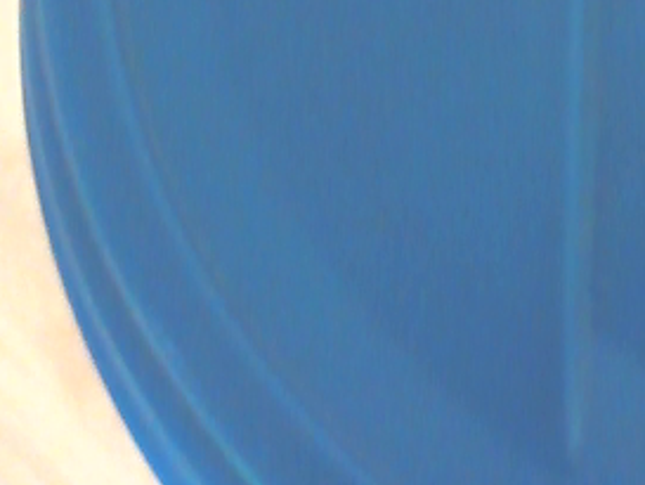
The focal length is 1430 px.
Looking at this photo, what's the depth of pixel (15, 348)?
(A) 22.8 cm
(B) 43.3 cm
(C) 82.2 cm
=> B
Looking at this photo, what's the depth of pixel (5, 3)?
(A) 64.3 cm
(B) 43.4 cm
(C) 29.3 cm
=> B
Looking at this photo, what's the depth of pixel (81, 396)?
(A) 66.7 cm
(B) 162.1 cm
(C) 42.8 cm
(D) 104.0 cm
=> C
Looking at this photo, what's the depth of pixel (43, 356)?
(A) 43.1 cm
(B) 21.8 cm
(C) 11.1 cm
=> A
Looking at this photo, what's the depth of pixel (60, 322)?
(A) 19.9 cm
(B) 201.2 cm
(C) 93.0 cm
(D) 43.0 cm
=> D
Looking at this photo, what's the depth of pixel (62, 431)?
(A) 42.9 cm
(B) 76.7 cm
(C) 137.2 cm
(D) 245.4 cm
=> A
